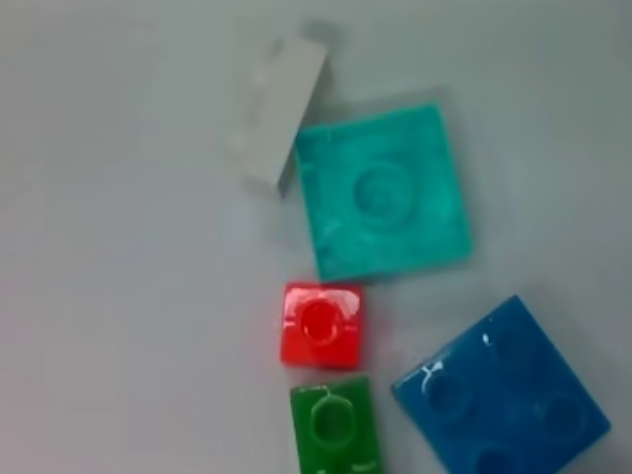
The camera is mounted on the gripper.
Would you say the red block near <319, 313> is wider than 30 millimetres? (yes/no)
no
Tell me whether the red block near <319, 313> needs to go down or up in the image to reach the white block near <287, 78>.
up
